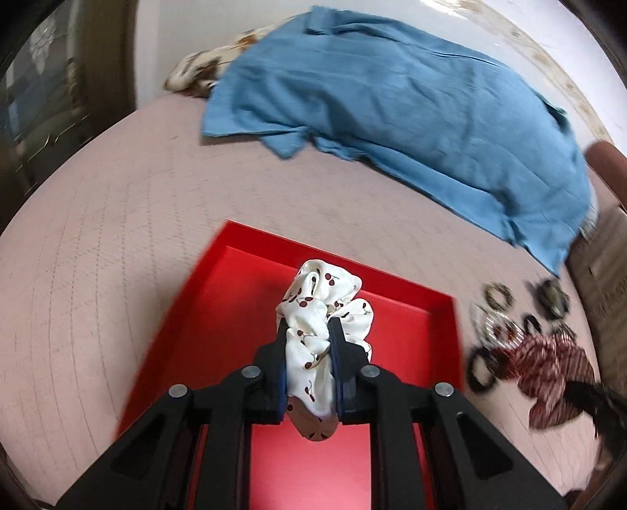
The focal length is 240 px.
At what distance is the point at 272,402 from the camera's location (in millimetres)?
68

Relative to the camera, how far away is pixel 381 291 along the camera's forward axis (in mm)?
224

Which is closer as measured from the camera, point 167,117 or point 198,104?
point 167,117

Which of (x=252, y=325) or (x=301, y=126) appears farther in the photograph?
(x=301, y=126)

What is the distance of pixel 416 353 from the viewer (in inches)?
7.87

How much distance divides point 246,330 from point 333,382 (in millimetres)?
111

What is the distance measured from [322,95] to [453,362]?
1.421 ft

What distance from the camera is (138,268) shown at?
0.19m

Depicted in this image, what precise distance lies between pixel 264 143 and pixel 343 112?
149 mm

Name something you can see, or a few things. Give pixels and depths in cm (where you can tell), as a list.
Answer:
- red tray [220,306]: 18.6 cm
- blue cloth [392,98]: 33.8 cm
- white cherry-print scrunchie [325,310]: 12.1 cm
- pink quilted bed [98,243]

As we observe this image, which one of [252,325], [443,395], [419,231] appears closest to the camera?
[443,395]

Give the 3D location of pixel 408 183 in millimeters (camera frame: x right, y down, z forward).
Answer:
(178, -146, 397)

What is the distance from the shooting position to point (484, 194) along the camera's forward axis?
402mm

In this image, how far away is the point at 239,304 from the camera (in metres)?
0.19

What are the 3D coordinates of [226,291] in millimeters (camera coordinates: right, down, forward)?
(-72, 24, 196)

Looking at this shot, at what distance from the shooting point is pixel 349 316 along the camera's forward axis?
0.431ft

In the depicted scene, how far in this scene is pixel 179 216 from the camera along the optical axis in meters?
0.24

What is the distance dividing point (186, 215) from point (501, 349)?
405 millimetres
